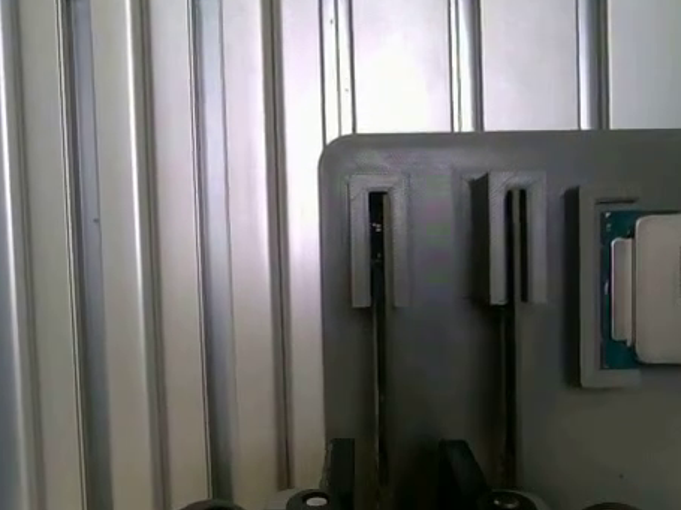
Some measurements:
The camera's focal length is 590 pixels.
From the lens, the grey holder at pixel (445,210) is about 176 mm away.
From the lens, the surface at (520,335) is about 176 mm away.
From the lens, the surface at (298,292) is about 185 mm away.
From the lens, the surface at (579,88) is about 185 mm away.
